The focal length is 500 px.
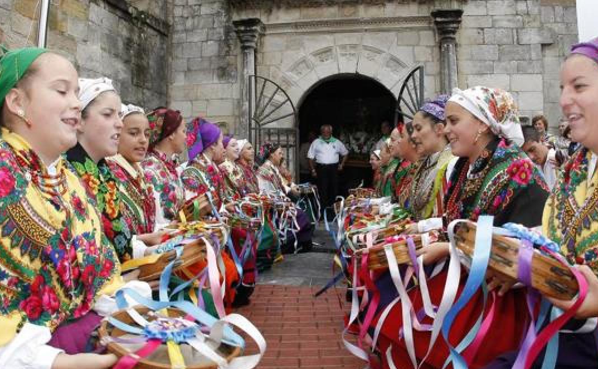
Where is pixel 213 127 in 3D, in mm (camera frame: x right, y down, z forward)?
(-965, -636, 5659)

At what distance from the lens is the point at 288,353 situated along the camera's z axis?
3.57m

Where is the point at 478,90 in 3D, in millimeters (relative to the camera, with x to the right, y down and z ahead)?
(1004, -528, 2757)

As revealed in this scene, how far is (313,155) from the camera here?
12.2 metres

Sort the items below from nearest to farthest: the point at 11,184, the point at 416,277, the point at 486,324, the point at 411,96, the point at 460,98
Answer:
the point at 11,184 → the point at 486,324 → the point at 416,277 → the point at 460,98 → the point at 411,96

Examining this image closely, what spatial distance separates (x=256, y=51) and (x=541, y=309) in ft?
31.5

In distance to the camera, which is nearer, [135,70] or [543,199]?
[543,199]

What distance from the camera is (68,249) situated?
5.70 feet

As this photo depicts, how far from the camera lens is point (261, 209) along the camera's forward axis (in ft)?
18.3

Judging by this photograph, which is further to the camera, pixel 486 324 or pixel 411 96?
pixel 411 96

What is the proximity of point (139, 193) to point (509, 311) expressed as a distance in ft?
7.41

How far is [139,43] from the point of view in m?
9.98

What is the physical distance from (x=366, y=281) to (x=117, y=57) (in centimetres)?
803

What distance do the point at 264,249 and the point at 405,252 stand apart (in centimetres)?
444

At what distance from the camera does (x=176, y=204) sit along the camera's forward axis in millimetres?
4100

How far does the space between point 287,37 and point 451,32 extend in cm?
335

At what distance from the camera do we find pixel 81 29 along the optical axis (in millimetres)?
8168

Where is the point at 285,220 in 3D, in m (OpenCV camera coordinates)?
(-0.19, 0.53, 7.28)

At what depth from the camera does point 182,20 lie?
11.0 meters

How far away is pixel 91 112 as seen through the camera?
2610 millimetres

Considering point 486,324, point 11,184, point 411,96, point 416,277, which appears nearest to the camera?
point 11,184

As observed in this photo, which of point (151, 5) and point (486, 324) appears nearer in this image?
point (486, 324)

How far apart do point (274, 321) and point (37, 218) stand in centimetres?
308
